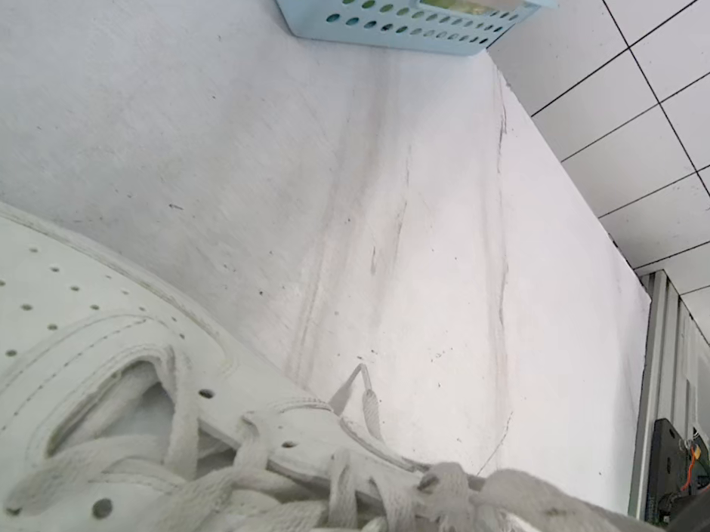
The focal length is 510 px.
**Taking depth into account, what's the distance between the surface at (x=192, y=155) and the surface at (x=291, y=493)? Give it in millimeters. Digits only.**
157

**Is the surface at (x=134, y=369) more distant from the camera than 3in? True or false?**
True

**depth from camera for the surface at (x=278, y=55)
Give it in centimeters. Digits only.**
29.4

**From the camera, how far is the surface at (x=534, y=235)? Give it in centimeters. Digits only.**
39.6

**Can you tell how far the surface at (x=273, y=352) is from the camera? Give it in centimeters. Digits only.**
23.2

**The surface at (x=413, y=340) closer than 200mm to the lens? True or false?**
False

